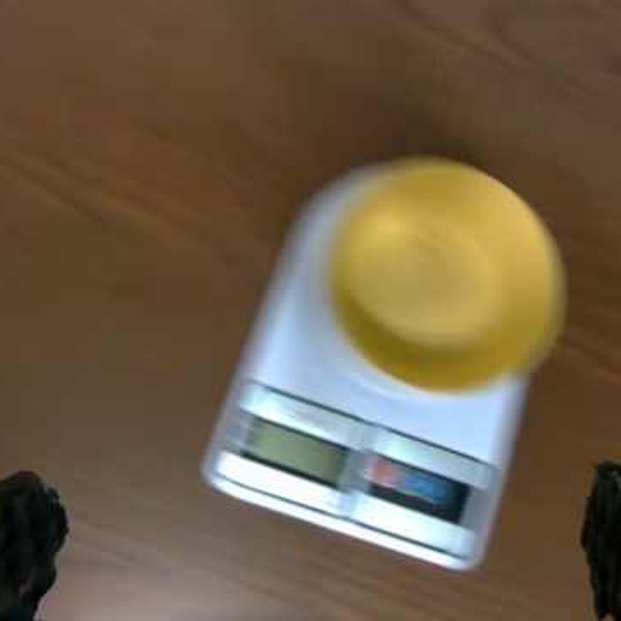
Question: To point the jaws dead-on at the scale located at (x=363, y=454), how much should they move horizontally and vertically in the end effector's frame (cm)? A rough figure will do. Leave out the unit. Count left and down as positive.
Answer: (-2, 14)

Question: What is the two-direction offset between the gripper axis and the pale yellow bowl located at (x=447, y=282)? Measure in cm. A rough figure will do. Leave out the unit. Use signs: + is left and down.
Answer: (-7, 5)

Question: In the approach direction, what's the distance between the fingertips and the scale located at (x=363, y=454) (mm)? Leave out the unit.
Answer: 174

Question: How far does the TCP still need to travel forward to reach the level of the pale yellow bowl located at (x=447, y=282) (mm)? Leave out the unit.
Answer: 224

